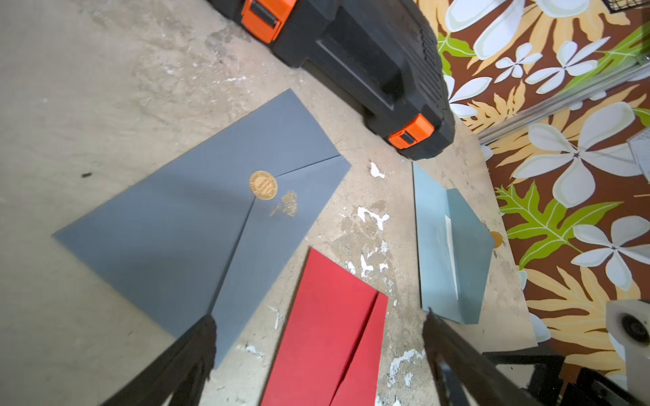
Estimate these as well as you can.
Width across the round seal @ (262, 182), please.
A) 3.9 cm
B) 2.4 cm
B
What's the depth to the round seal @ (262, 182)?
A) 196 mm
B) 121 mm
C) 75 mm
A
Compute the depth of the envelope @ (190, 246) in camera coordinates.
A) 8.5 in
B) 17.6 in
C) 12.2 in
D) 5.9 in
D
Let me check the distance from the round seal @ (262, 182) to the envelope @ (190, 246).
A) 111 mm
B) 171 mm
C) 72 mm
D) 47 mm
C
